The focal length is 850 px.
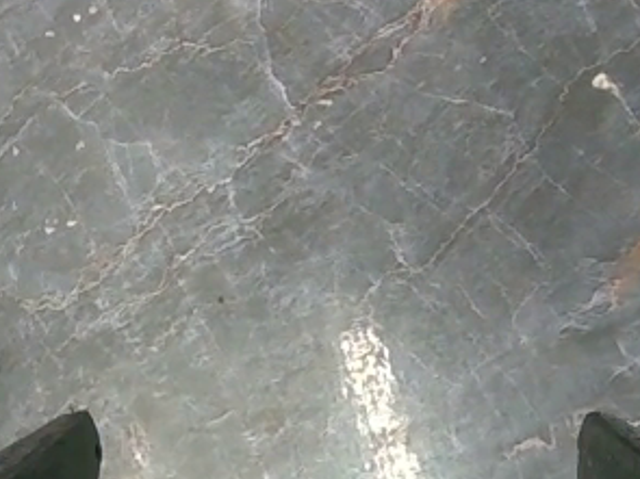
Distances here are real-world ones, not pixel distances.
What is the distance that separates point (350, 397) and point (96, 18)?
16.1 centimetres

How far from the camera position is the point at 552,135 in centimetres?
24.8

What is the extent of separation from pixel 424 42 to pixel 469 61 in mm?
16

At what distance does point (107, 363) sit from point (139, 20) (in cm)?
12.3

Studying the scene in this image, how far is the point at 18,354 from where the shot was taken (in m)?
0.330

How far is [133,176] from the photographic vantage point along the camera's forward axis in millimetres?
306

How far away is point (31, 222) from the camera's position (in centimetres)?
32.5

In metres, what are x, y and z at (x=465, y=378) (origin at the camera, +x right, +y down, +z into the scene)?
(0.045, 0.043, 0.260)

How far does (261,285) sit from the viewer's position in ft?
0.942

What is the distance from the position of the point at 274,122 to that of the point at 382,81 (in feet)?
0.128

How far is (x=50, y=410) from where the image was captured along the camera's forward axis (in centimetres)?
32.5

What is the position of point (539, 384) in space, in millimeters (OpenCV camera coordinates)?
(66, 44, 251)

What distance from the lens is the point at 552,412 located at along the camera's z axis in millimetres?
249

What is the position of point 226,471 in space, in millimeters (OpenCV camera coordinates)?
(-33, 82, 295)

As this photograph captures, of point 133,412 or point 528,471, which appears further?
point 133,412

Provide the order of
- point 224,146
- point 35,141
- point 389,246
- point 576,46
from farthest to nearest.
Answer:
point 35,141 → point 224,146 → point 389,246 → point 576,46

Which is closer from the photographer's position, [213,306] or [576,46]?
[576,46]

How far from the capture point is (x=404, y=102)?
10.46 inches

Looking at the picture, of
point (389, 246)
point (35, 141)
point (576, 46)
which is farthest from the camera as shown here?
point (35, 141)

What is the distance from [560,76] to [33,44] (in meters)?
0.191

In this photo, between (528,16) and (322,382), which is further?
(322,382)

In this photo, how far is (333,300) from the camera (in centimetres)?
27.7

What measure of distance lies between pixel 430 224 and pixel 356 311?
1.46 inches
